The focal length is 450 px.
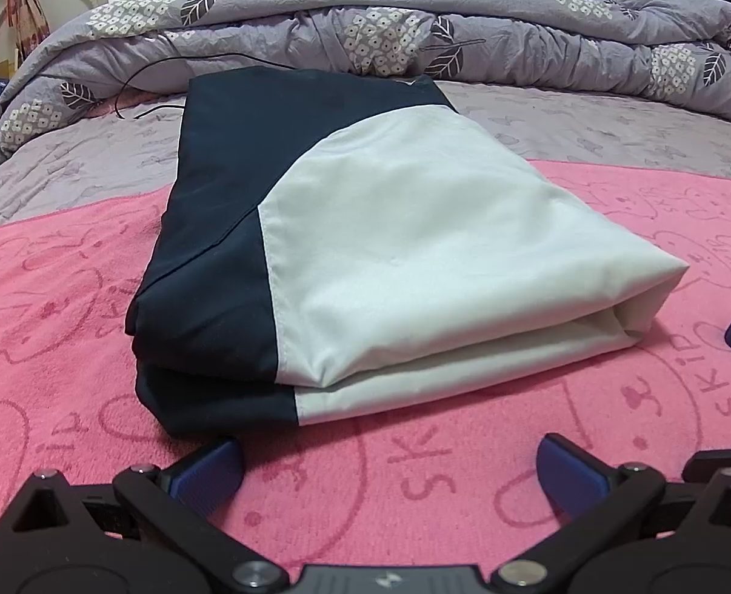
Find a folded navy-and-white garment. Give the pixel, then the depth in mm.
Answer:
(390,256), 149 mm

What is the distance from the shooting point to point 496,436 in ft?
0.437

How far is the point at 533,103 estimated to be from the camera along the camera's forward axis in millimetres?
647

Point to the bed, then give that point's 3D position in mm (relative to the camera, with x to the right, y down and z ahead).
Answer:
[602, 122], at (353, -272, 587)

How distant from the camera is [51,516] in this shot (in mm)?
73

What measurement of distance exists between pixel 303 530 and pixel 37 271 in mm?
260

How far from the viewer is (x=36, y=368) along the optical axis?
172 mm

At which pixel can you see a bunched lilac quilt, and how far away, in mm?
(390, 37), 702 mm

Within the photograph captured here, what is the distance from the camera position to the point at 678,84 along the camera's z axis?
0.746 metres

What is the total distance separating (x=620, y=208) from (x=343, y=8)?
2.134ft

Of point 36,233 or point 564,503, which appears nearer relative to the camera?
point 564,503

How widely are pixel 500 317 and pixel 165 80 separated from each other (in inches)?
32.96

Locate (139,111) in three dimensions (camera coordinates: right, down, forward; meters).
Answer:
(-0.404, -0.334, 0.691)

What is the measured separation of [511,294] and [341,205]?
6.5cm

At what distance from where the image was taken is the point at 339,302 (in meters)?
0.133

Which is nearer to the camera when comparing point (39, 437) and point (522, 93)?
point (39, 437)

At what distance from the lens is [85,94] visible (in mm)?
713

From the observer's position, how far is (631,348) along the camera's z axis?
155 millimetres

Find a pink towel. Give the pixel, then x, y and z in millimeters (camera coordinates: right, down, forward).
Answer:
(57, 365), at (-142, 28, 173)

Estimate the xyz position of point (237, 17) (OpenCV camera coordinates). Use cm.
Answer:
(-23.7, -51.0, 69.0)

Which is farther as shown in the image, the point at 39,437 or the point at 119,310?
the point at 119,310
